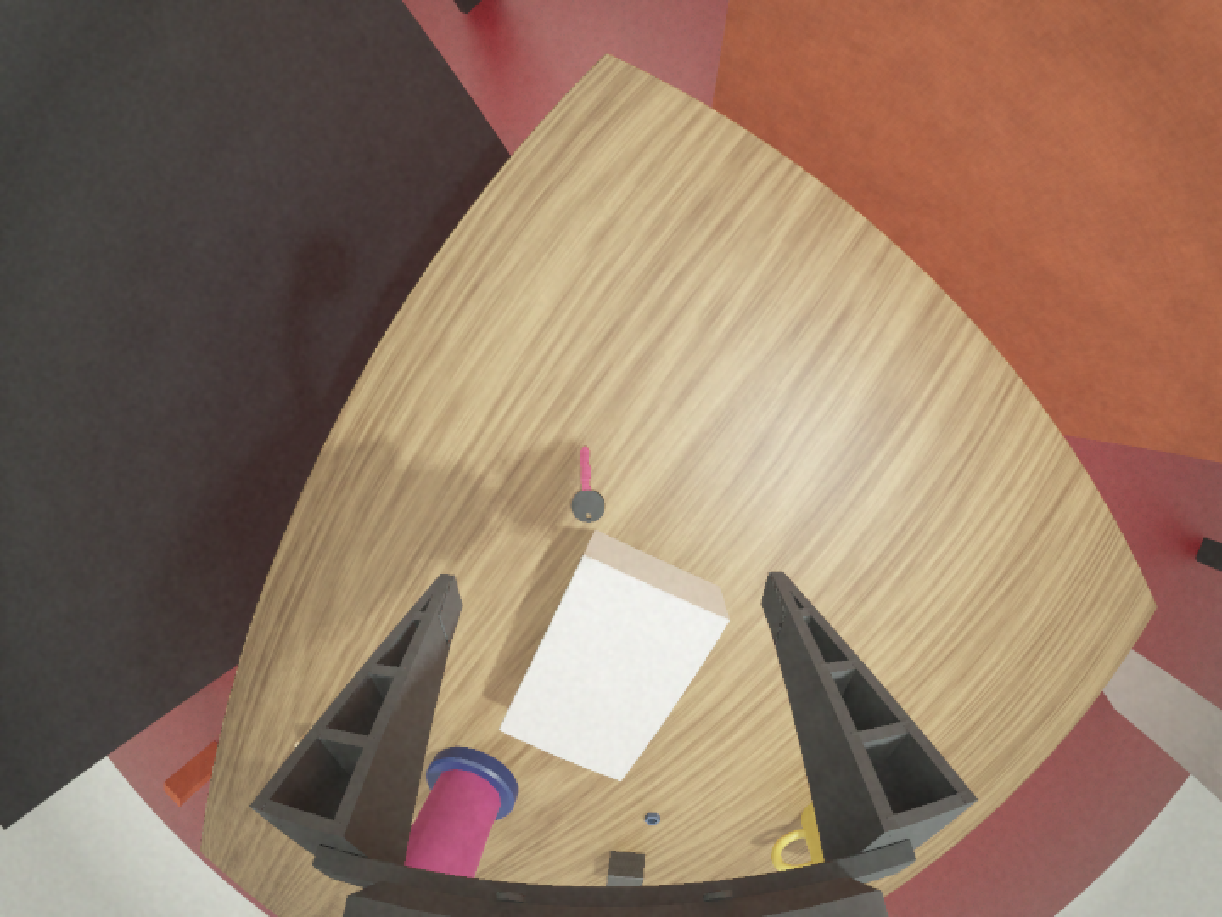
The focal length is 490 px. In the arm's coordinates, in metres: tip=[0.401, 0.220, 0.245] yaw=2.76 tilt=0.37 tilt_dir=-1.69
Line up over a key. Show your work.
Key: pixel (588, 495)
Going straight down, the gripper lands at: (638, 479)
Offset right in the picture ≈ -0.035 m
Offset up in the picture ≈ -0.010 m
Picture right, in the arm's axes = (cos(yaw), sin(yaw)) = (cos(2.76), sin(2.76)) = (-0.928, 0.372)
Picture up, in the arm's axes = (-sin(yaw), cos(yaw)) = (-0.372, -0.928)
Move = offset right × picture right + offset up × picture up = -0.035 × (-0.928, 0.372) + (-0.010) × (-0.372, -0.928) = (0.036, -0.004) m
New position = tip + move = (0.401, 0.220) + (0.036, -0.004) = (0.437, 0.216) m
Length of the move = √(0.036² + (-0.004)²) = 0.036 m
Lined up to begin with (within 0.02 m)? 0.036 ≥ 0.02, so no
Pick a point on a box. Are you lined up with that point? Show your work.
Box: pixel (615, 658)
Going straight down, the gripper lands at: (638, 479)
Offset right in the picture ≈ -0.012 m
Offset up in the picture ≈ -0.107 m
Picture right, in the arm's axes = (cos(yaw), sin(yaw)) = (cos(2.76), sin(2.76)) = (-0.928, 0.372)
Picture up, in the arm's axes = (-sin(yaw), cos(yaw)) = (-0.372, -0.928)
Move = offset right × picture right + offset up × picture up = -0.012 × (-0.928, 0.372) + (-0.107) × (-0.372, -0.928) = (0.051, 0.095) m
New position = tip + move = (0.401, 0.220) + (0.051, 0.095) = (0.452, 0.315) m
Length of the move = √(0.051² + 0.095²) = 0.108 m
Lined up (within 0.02 m)? 0.108 ≥ 0.02, so no
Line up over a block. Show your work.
Block: pixel (625, 868)
Going straight down, the gripper lands at: (638, 479)
Offset right in the picture ≈ -0.008 m
Offset up in the picture ≈ -0.394 m
Picture right, in the arm's axes = (cos(yaw), sin(yaw)) = (cos(2.76), sin(2.76)) = (-0.928, 0.372)
Picture up, in the arm's axes = (-sin(yaw), cos(yaw)) = (-0.372, -0.928)
Move = offset right × picture right + offset up × picture up = -0.008 × (-0.928, 0.372) + (-0.394) × (-0.372, -0.928) = (0.154, 0.363) m
New position = tip + move = (0.401, 0.220) + (0.154, 0.363) = (0.555, 0.583) m
Length of the move = √(0.154² + 0.363²) = 0.394 m
Lined up to begin with (within 0.02 m)? 0.394 ≥ 0.02, so no
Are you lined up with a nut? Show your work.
Nut: pixel (652, 817)
Going straight down, the gripper lands at: (638, 479)
Offset right in the picture ≈ 0.016 m
Offset up in the picture ≈ -0.325 m
Picture right, in the arm's axes = (cos(yaw), sin(yaw)) = (cos(2.76), sin(2.76)) = (-0.928, 0.372)
Picture up, in the arm's axes = (-sin(yaw), cos(yaw)) = (-0.372, -0.928)
Move = offset right × picture right + offset up × picture up = 0.016 × (-0.928, 0.372) + (-0.325) × (-0.372, -0.928) = (0.106, 0.308) m
New position = tip + move = (0.401, 0.220) + (0.106, 0.308) = (0.507, 0.528) m
Length of the move = √(0.106² + 0.308²) = 0.326 m
Lined up (within 0.02 m)? 0.326 ≥ 0.02, so no
